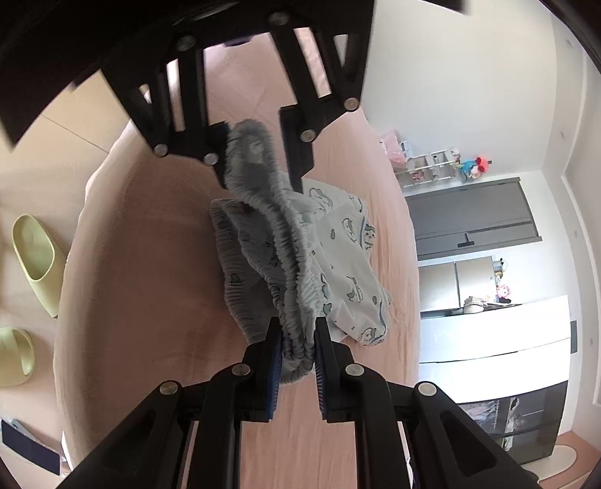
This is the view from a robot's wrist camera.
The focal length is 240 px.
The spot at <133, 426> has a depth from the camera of 4cm.
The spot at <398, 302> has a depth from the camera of 60cm.
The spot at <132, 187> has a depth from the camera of 10cm.
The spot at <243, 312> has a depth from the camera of 14cm.
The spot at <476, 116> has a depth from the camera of 158cm.
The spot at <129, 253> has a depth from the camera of 9cm.
